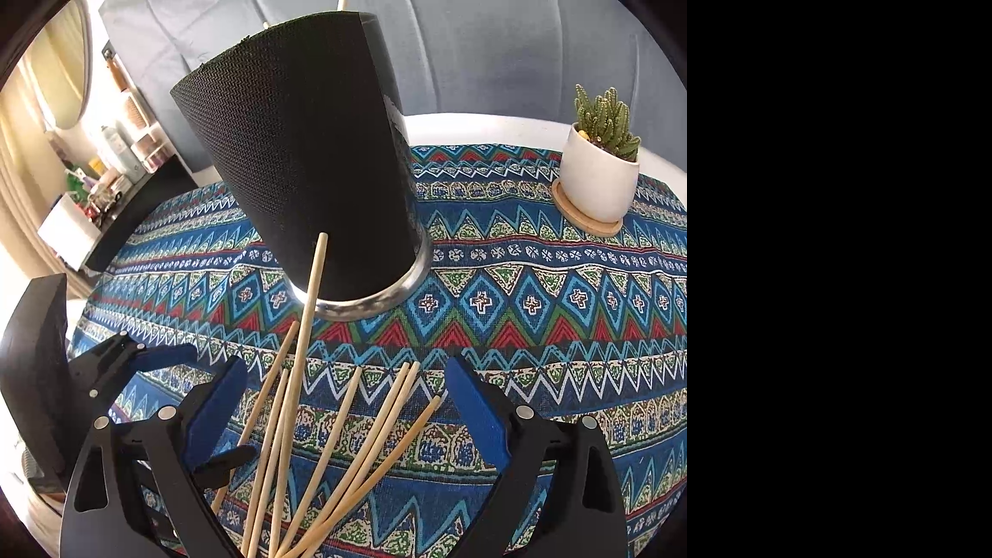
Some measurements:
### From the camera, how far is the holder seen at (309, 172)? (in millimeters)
I'd estimate 100 millimeters.

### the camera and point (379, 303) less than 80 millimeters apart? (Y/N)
N

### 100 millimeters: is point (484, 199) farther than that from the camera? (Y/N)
Y

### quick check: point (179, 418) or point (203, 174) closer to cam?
I'd say point (179, 418).

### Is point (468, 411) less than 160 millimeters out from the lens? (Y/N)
Y

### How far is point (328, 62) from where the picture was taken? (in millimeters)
The depth is 68 millimeters.

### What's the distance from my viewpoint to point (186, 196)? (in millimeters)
It's about 436 millimeters away.

